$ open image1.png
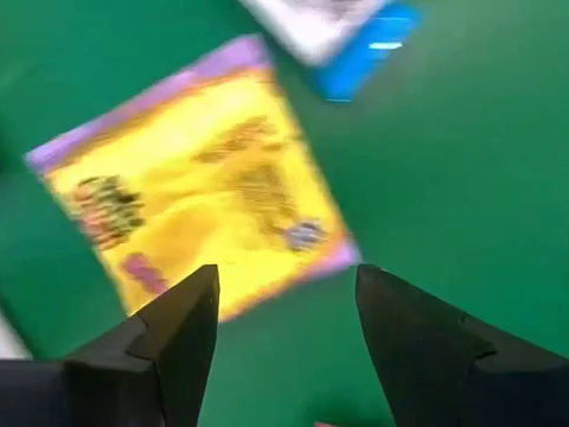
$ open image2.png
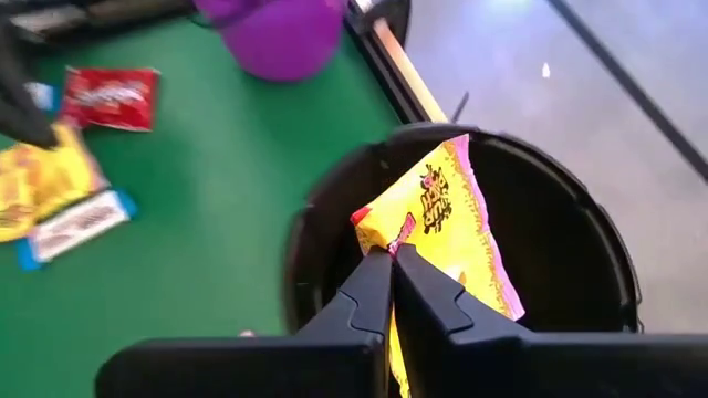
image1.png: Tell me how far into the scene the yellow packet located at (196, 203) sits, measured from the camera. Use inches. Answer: 4.8 inches.
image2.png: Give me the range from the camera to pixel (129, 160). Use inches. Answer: 13.3 inches.
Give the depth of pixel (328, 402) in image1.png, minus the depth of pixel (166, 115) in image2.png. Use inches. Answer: -7.7 inches.
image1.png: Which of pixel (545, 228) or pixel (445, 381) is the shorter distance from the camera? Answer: Pixel (445, 381).
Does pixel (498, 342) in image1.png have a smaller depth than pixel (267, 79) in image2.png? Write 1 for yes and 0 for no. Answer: 1
